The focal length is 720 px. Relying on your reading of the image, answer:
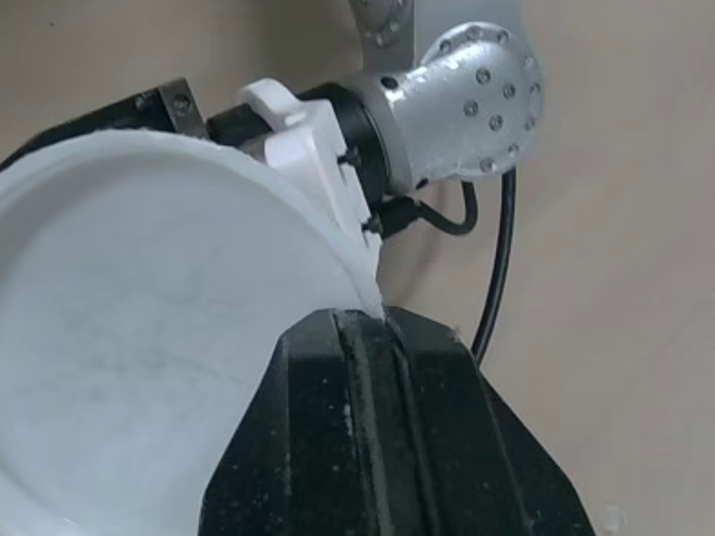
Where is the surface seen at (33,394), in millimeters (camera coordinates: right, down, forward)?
(-48, 19, 103)

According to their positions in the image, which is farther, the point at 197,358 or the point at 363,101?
the point at 363,101

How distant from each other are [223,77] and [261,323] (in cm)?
20.0

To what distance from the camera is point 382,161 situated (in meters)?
0.240

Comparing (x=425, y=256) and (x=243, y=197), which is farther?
(x=425, y=256)

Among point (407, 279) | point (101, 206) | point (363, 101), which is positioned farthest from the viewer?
point (407, 279)

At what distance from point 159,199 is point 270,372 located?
1.37 inches

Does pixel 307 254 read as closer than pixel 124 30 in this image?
Yes

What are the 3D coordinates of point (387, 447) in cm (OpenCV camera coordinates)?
(0.3, 1.6, 6.6)

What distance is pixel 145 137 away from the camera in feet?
0.300

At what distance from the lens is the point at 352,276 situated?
10.0 cm

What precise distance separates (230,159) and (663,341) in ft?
1.397

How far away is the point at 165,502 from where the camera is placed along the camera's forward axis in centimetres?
10.9

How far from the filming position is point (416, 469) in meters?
0.064

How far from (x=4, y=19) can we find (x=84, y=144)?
0.598 ft

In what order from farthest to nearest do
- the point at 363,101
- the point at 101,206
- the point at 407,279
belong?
the point at 407,279 → the point at 363,101 → the point at 101,206

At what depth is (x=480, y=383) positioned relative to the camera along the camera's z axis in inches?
2.86

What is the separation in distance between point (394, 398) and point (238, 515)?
0.019 m

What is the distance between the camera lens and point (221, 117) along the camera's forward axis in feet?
0.710

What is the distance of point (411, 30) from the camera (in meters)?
0.232

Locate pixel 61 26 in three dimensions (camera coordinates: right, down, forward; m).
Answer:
(-0.105, -0.086, 0.245)

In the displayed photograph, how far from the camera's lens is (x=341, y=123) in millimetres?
231
